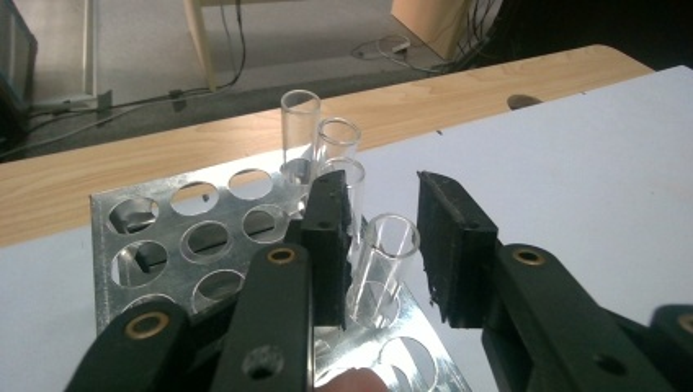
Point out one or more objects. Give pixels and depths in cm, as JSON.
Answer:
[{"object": "rack", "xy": [164, 245], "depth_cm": 13.2}]

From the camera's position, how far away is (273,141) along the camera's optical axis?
12.28 inches

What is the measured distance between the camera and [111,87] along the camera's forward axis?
55.46 inches

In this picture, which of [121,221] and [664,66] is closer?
[121,221]

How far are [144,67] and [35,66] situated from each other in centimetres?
42.1

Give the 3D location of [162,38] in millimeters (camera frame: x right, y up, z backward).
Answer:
(-885, 763, -1709)

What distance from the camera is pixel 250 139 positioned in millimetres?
311

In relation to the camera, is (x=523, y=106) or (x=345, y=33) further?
(x=345, y=33)

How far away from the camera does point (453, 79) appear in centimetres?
41.7

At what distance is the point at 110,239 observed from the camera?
13.2 cm

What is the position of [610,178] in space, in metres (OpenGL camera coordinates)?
(0.225, 0.014, -0.296)

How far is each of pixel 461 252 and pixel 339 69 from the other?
1.692 meters

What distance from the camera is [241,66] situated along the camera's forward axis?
1.562m

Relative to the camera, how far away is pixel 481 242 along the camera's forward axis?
76 millimetres

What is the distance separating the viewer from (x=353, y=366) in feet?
0.317

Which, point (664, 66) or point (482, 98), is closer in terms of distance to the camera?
point (482, 98)

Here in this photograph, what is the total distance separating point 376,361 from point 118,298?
88mm

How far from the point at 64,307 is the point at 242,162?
0.124 metres
